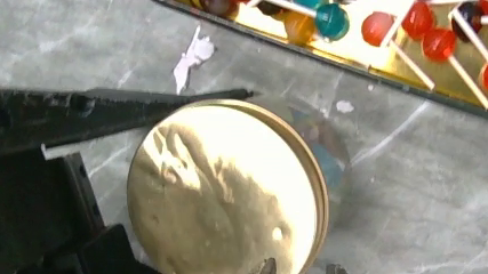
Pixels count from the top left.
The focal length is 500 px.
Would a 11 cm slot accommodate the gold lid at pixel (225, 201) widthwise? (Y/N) Y
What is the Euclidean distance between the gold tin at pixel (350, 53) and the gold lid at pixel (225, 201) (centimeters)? ~9.2 cm
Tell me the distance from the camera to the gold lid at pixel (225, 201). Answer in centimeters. ~19.4 cm
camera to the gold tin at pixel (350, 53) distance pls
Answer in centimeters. ~22.7 cm
